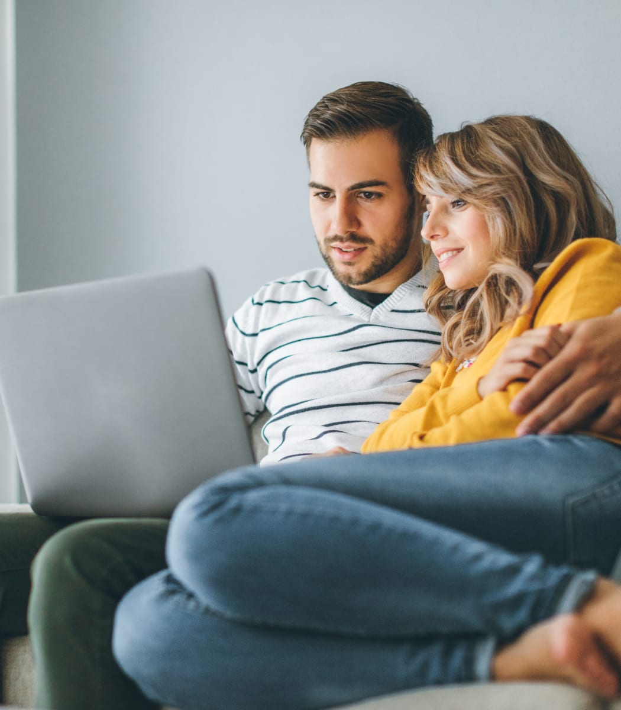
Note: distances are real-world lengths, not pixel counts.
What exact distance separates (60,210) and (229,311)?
23.9 inches

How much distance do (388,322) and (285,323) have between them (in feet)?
0.73

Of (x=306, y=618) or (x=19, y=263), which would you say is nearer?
(x=306, y=618)

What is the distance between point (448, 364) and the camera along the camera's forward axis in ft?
4.20

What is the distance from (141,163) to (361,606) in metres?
1.61

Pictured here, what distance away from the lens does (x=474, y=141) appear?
50.3 inches

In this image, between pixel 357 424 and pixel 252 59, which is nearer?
pixel 357 424

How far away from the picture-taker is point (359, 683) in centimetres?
73

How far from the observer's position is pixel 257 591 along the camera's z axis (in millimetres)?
754

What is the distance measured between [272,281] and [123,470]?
83 centimetres

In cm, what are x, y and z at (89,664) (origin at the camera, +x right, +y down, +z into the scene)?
(-26, 37, 85)

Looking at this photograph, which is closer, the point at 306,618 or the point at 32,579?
the point at 306,618

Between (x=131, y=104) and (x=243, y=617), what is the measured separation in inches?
65.1

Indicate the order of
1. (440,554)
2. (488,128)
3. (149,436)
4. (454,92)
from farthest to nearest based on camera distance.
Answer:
1. (454,92)
2. (488,128)
3. (149,436)
4. (440,554)

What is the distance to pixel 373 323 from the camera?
1440 millimetres

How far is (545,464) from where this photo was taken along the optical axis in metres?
0.84

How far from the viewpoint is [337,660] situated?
2.44ft

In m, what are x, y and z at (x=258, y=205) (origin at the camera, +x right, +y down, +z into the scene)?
(-0.14, -0.39, 1.89)

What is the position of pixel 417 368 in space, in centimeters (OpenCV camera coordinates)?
(21, 3, 140)

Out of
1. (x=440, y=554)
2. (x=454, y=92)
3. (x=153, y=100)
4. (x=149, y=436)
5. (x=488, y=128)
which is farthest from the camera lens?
(x=153, y=100)

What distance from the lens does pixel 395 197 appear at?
148cm

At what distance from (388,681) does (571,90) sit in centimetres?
129

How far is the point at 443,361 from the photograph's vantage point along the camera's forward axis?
1.30 m
